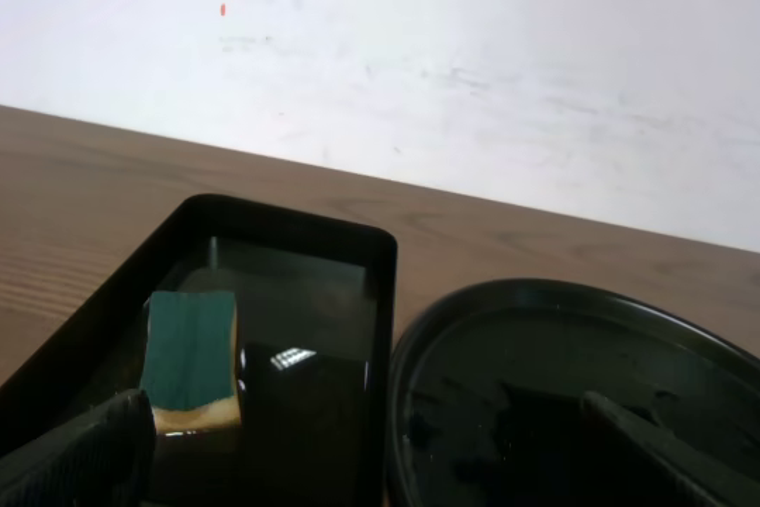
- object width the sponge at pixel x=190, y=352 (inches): 2
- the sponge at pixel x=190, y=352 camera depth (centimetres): 27
